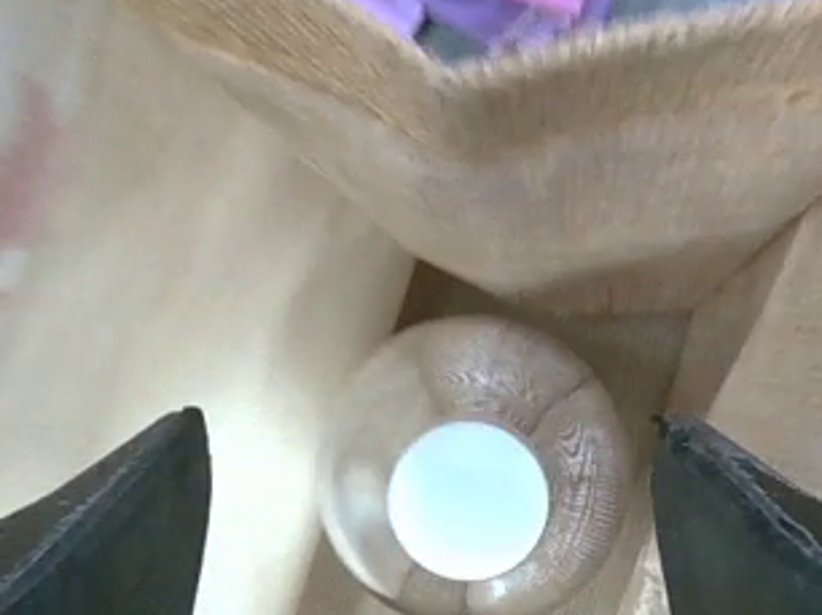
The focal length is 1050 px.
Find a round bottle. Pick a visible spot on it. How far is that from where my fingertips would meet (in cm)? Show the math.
Where the fingertips would meet: pixel (427, 447), depth ≈ 14.9 cm
Round bottle: pixel (474, 457), depth ≈ 19.2 cm
Forward = object depth - fingertip depth = 19.2 - 14.9 = 4.3 cm
Right of the fingertips ≈ 0.8 cm
Down from the fingertips ≈ 0.7 cm
Straight-line distance = √(forward² + right² + down²) = √(4.3² + 0.8² + 0.7²) = 4.4 cm
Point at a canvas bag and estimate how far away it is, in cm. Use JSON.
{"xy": [181, 130], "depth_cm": 18.2}
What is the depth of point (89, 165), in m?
0.16
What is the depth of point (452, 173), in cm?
16.1
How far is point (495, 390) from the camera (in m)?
0.23
